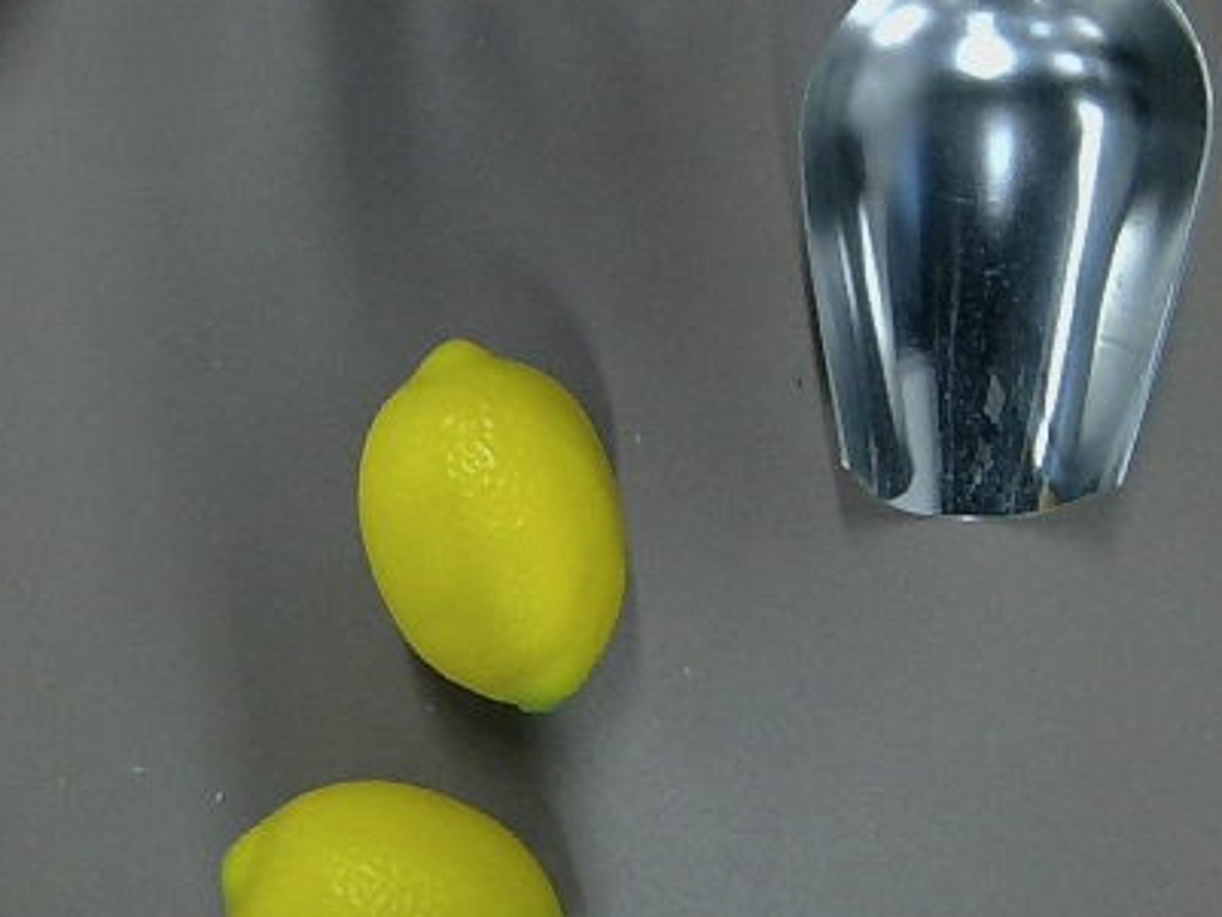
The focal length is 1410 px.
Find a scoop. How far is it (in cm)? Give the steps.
Position in the image: (1004, 129)
Opposite edges: (821, 56), (1202, 56)
Apparent size = 1202 − 821 = 381 px
Actual size ≈ 8.9 cm
Distance = focal length × actual size ÷ apparent size = 1410 × 8.9 ÷ 381 = 32.9 cm
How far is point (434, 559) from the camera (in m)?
0.330
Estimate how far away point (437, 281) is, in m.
0.395
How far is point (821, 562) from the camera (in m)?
0.377
